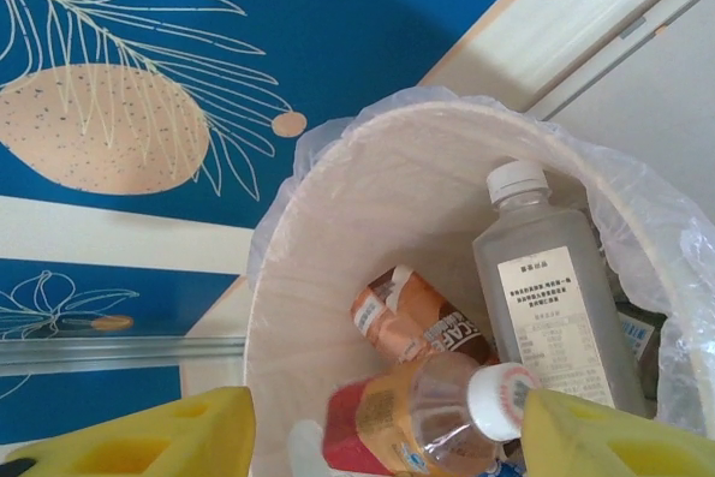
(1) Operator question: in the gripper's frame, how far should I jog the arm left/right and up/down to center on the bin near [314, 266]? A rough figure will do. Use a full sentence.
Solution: In gripper coordinates, pointing the fingers straight at the bin near [314, 266] calls for a shift of 5 centimetres to the left and 8 centimetres down.
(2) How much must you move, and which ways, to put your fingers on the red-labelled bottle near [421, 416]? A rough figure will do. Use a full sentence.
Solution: Expressed in the hand's own frame, the displacement to the red-labelled bottle near [421, 416] is 1 centimetre to the right, 9 centimetres down and 8 centimetres forward.
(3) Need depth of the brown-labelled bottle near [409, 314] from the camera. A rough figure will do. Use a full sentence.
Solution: The brown-labelled bottle near [409, 314] has a depth from the camera of 30 centimetres.
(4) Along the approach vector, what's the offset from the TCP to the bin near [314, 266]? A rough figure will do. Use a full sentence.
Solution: In the pointing direction, the distance still to close between the jaws and the bin near [314, 266] is 20 centimetres.
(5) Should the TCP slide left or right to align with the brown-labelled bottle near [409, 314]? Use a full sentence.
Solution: Relative to my fingers, the brown-labelled bottle near [409, 314] is on my right.
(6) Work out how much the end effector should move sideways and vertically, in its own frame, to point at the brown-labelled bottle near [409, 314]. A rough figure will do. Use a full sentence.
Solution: Aligning the claw with the brown-labelled bottle near [409, 314] in the end effector's frame takes 1 centimetre to the right and 11 centimetres down.
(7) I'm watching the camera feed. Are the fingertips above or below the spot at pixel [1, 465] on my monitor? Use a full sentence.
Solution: The fingertips appear above the spot at pixel [1, 465] in the image.
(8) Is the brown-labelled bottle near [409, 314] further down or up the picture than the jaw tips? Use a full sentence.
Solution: The brown-labelled bottle near [409, 314] is further up in the picture.
